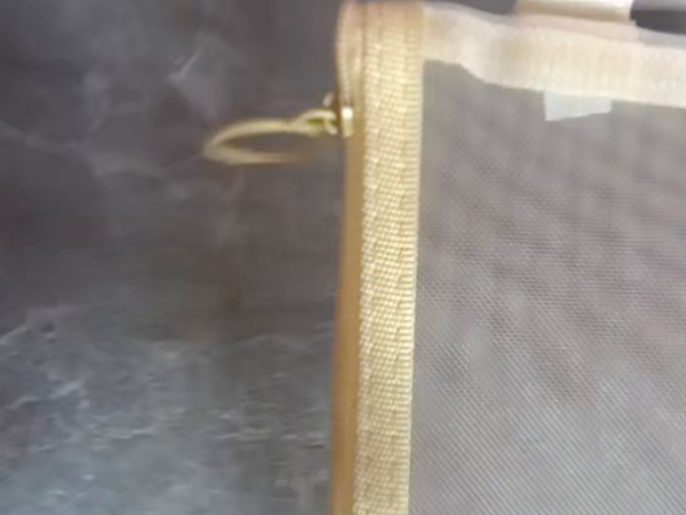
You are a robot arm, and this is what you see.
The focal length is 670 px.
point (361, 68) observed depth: 10.5cm
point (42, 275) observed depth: 12.8cm
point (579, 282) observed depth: 11.6cm
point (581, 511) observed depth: 11.3cm
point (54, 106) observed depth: 12.9cm
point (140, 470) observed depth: 14.1cm
